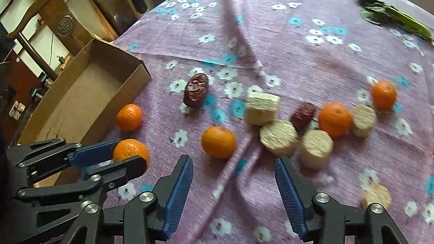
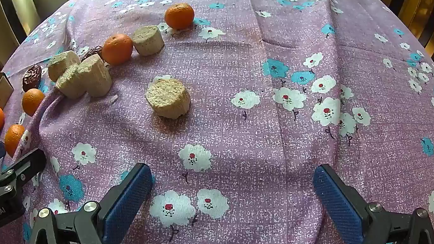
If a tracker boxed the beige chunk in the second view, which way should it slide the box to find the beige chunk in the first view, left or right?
right
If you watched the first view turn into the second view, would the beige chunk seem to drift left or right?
left
